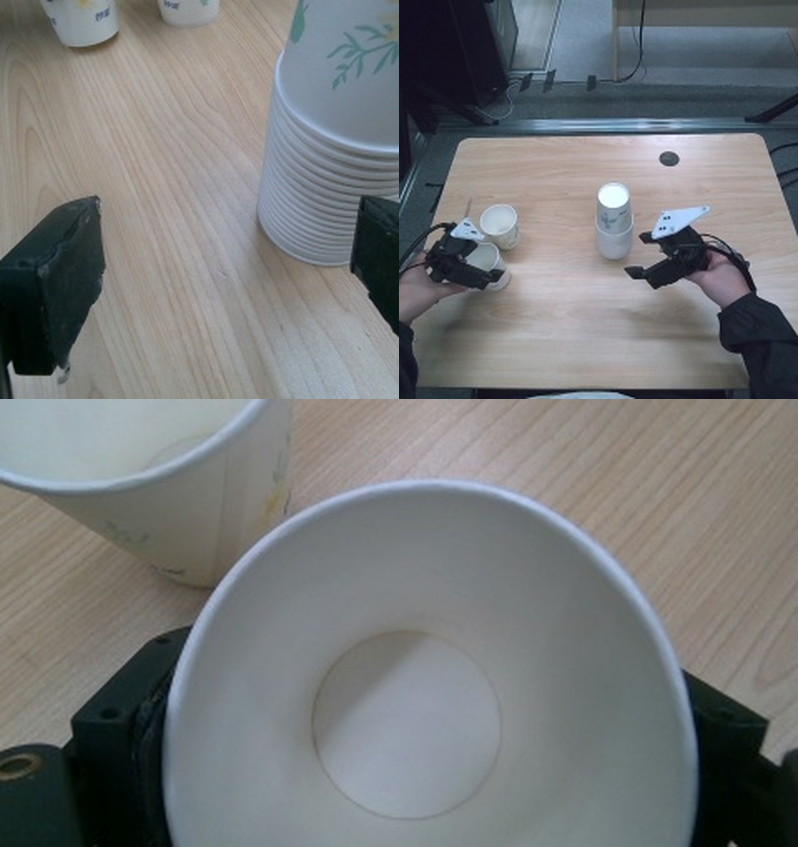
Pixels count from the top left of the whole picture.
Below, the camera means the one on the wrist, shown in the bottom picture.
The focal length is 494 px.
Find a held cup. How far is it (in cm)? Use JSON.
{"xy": [428, 718], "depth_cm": 12.1}
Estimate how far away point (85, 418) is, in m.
0.131
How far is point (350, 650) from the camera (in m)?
0.126
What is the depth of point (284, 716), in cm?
10.7
